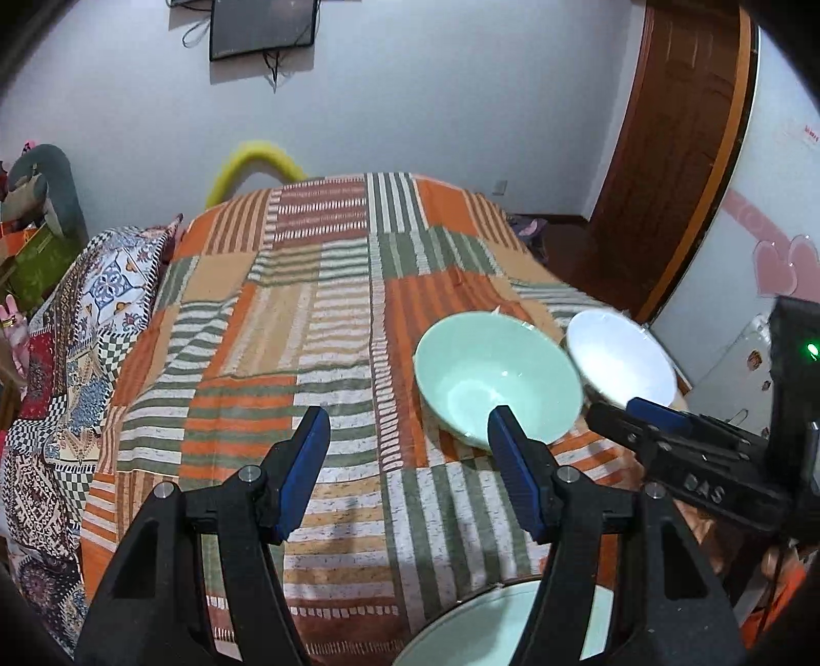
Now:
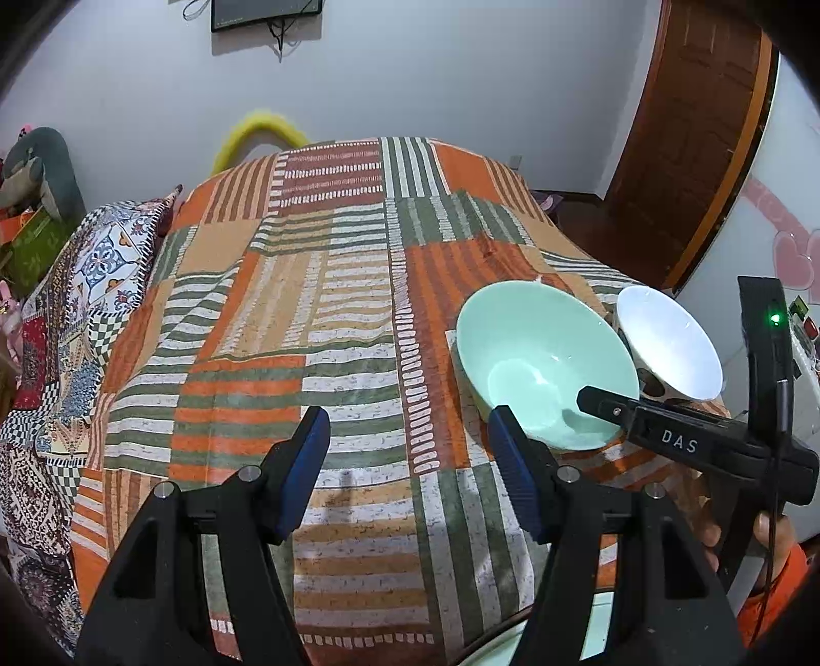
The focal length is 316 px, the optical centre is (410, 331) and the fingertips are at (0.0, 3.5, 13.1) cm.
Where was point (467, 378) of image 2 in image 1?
[425, 395]
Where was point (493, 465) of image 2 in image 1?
[449, 466]
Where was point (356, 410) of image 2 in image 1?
[337, 420]
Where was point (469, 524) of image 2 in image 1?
[425, 513]
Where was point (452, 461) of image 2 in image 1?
[414, 461]
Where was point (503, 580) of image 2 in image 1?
[456, 562]
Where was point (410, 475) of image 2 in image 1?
[380, 472]
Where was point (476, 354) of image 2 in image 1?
[436, 375]
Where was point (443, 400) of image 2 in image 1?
[408, 412]
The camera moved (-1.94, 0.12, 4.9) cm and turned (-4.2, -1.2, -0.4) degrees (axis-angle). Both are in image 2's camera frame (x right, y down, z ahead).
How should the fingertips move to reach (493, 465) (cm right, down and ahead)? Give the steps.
In image 1: (449, 466)
Lens distortion: too large to triangulate
Depth ≈ 18.5 cm
Right of the camera ≈ 5.3 cm
Down from the camera ≈ 8.6 cm
From the fingertips = (right, down, depth) - fingertips = (5.3, 8.6, 18.5) - (0.0, 3.5, 13.1) = (5.3, 5.1, 5.4) cm
Between the fingers? no
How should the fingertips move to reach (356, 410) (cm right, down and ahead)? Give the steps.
In image 1: (337, 420)
Lens distortion: too large to triangulate
Depth ≈ 22.0 cm
Right of the camera ≈ -3.9 cm
Down from the camera ≈ 5.6 cm
From the fingertips = (right, down, depth) - fingertips = (-3.9, 5.6, 22.0) - (0.0, 3.5, 13.1) = (-3.9, 2.1, 8.9) cm
Between the fingers? no
